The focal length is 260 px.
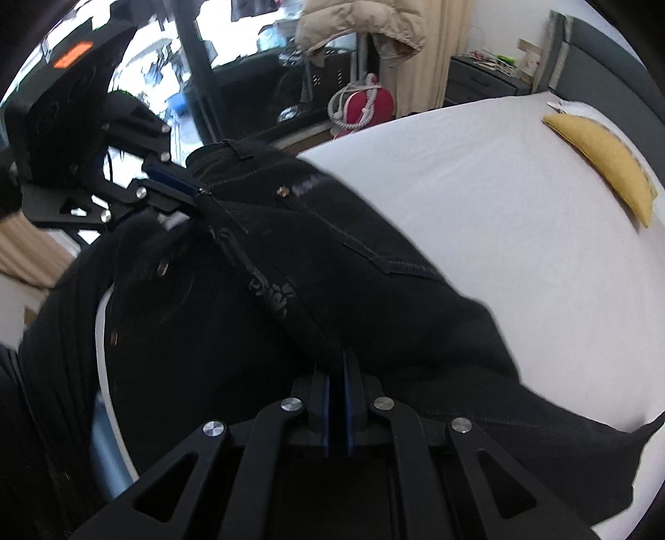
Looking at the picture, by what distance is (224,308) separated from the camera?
6.68 inches

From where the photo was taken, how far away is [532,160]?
12.81 inches

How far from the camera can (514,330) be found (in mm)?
202

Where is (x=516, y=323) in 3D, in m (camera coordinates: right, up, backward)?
(0.185, -0.036, -0.205)

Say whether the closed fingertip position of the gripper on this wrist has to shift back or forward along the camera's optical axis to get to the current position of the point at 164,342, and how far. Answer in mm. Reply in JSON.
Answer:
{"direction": "forward", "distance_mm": 28}

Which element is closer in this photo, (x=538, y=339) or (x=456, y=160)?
(x=538, y=339)

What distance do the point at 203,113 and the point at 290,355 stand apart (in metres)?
1.15

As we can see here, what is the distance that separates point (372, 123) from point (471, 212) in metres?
1.01

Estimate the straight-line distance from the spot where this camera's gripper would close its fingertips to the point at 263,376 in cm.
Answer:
5.6

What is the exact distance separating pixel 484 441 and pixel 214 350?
16.4 centimetres

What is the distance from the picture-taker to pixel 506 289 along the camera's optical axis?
0.22m

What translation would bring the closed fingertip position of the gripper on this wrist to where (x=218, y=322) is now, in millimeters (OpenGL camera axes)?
(-81, 12, -38)

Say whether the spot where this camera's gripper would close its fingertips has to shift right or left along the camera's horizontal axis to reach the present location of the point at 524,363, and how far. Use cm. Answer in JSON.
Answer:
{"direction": "right", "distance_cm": 18.6}

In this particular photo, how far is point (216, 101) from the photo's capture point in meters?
0.79

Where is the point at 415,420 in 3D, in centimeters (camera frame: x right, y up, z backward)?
(2.7, -4.2, -7.1)

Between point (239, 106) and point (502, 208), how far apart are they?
51.48 inches

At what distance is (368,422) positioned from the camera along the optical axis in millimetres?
76

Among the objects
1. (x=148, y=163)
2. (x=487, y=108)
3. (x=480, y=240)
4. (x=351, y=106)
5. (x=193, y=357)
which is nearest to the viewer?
(x=148, y=163)

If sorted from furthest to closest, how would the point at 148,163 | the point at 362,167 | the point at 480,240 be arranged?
the point at 362,167
the point at 480,240
the point at 148,163

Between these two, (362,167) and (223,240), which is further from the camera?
(362,167)

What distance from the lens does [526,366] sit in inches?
7.31

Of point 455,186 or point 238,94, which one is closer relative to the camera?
point 455,186

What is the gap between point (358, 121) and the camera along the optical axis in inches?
37.64

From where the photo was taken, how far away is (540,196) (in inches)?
11.12

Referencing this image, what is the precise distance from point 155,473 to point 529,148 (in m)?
0.65

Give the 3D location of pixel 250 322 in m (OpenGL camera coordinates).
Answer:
(-0.055, -0.024, -0.165)

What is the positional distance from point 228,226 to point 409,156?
28.4 centimetres
